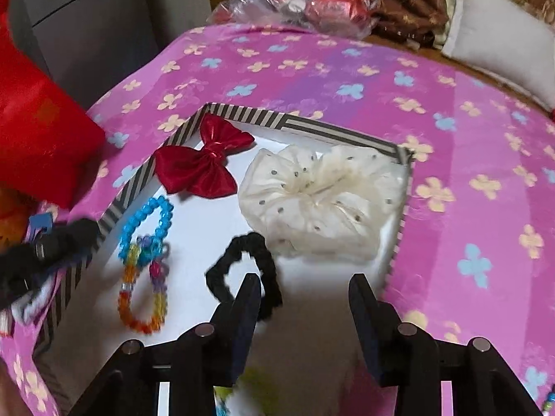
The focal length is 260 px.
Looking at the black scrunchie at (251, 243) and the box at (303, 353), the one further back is the black scrunchie.
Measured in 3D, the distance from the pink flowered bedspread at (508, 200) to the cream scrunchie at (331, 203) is 8.5 inches.
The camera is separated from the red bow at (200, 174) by 8.5 inches.
